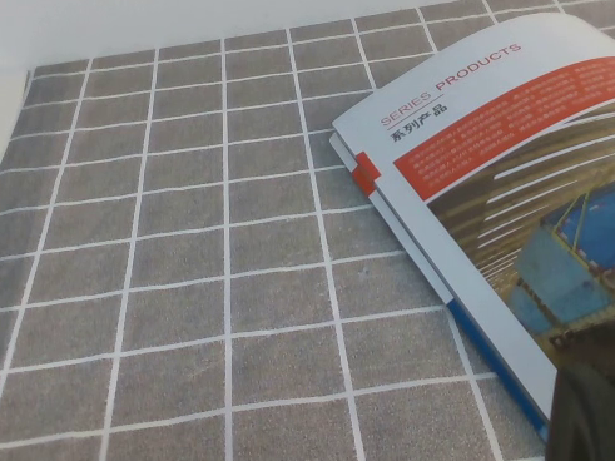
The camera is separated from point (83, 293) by 37 centimeters.
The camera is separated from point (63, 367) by 33 centimeters.
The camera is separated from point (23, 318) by 36 centimeters.
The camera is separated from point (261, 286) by 36 centimeters.
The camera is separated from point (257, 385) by 31 centimeters.
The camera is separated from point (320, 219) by 39 centimeters.
